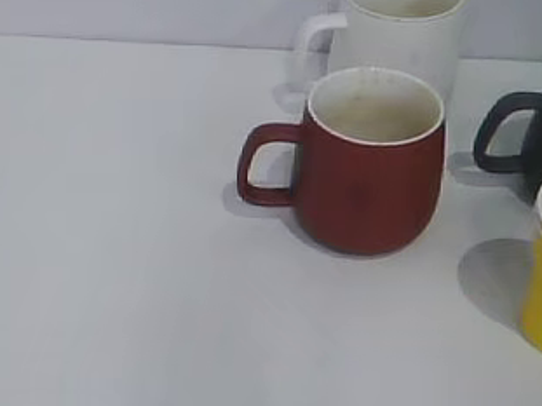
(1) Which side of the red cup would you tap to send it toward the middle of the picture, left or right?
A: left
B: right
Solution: B
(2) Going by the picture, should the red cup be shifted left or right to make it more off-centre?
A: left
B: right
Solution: B
